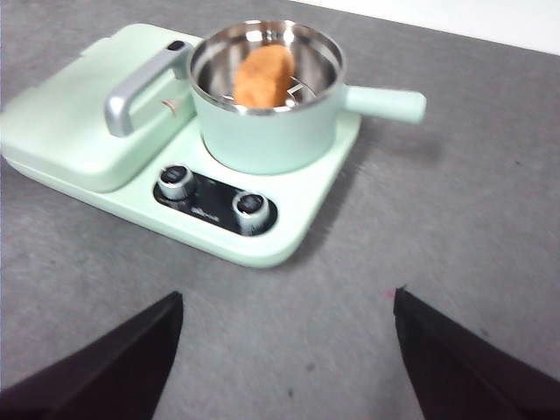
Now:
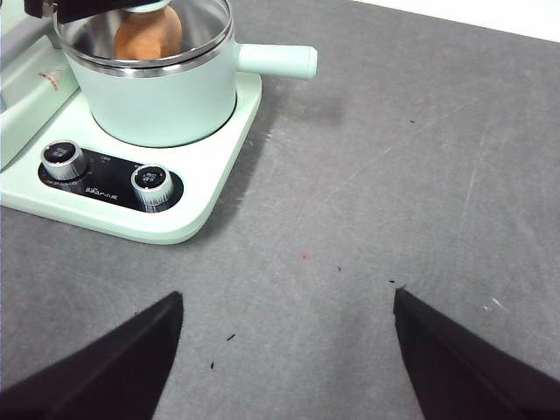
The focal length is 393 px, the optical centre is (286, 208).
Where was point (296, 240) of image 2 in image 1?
[382, 277]
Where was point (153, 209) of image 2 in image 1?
[249, 233]
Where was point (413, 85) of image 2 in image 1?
[521, 124]
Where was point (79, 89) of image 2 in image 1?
[194, 117]
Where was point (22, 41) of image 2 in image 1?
[152, 73]
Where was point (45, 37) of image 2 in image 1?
[170, 69]
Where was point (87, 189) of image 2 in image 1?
[193, 209]
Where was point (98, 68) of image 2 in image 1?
[217, 104]
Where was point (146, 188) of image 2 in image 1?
[244, 213]
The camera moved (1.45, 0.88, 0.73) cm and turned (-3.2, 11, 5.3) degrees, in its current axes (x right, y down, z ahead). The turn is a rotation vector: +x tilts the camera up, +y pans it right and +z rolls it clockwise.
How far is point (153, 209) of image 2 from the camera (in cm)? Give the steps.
Same point in image 1: (249, 233)
Lens distortion: small
With the camera's turn undone = (249, 233) rotated by (3.2, -11, -5.3) degrees = (172, 219)
Shift in x = 172 - 153 = 19 px
Pixels from centre = 172 - 286 = -114 px
Depth = (focal length × move right - pixels from centre × move ahead) / shift = (393 × 1.45 - (-114) × 0.73) / 19 = (569.85 - (-83.22)) / 19 = 653.07 / 19 = 34.4 cm
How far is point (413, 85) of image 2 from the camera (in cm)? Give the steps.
Same point in image 1: (521, 124)
Lens distortion: small
With the camera's turn undone = (521, 124) rotated by (3.2, -11, -5.3) degrees = (422, 92)
Shift in x = 422 - 413 = 9 px, too small to triangulate
Depth ≈ 57.9 cm
